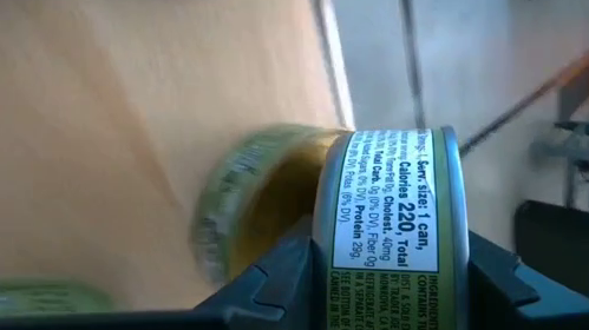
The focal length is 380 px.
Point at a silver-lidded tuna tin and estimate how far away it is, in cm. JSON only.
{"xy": [391, 236], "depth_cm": 8.0}
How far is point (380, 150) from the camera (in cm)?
9.6
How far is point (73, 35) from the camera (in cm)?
11.0
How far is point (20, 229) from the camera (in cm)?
10.7
